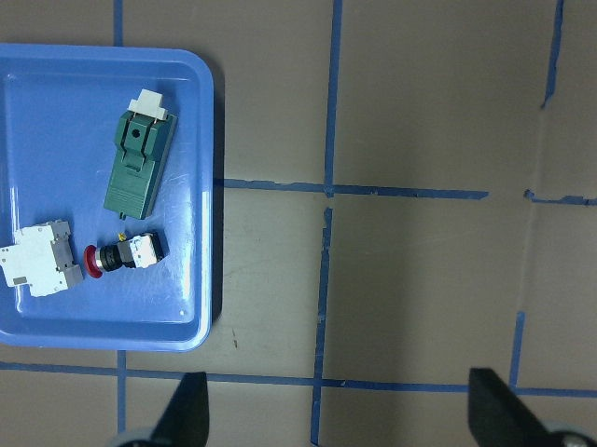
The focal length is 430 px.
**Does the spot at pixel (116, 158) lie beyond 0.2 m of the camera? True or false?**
true

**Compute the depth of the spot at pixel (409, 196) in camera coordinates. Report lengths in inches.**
19.7

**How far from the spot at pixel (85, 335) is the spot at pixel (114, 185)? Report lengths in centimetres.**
18.1

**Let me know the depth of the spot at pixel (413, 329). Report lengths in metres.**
0.522

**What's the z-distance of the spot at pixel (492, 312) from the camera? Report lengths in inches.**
20.5

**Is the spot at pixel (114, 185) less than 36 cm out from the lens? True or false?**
false

